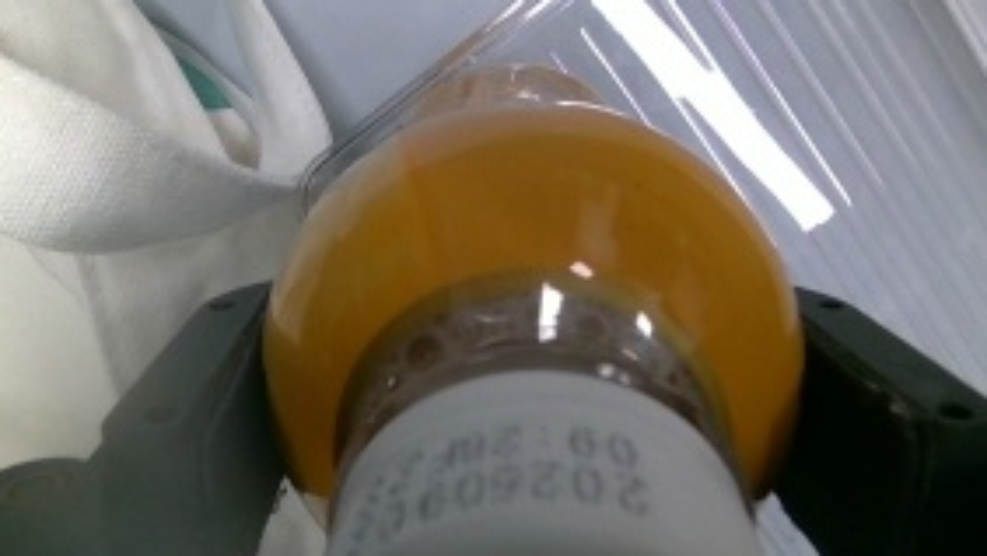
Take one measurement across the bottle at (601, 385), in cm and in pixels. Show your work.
True size ≈ 5.8 cm
Endpoints: (272, 392), (797, 382)
Size in pixels = √((797 − 272)² + (392 − 382)²) = 525 px
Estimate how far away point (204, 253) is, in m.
0.166
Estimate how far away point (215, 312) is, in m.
0.098
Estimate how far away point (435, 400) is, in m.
0.063
